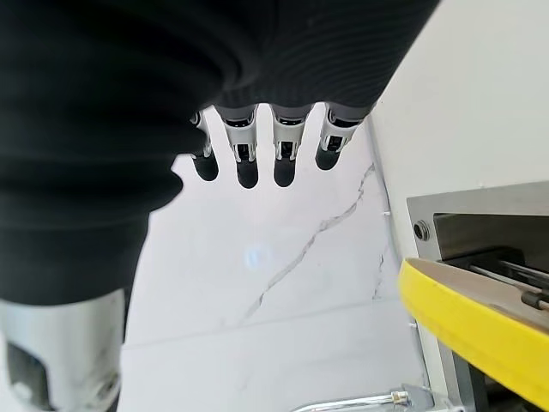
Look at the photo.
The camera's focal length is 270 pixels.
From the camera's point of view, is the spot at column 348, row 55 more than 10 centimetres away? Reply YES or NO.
NO
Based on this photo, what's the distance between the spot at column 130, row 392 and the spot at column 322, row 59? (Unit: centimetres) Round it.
70 centimetres
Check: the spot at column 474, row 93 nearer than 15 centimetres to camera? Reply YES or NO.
NO
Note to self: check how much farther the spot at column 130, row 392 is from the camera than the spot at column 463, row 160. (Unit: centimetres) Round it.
29 centimetres
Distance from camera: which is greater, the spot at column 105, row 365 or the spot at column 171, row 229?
the spot at column 171, row 229
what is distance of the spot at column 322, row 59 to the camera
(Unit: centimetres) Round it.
6 centimetres
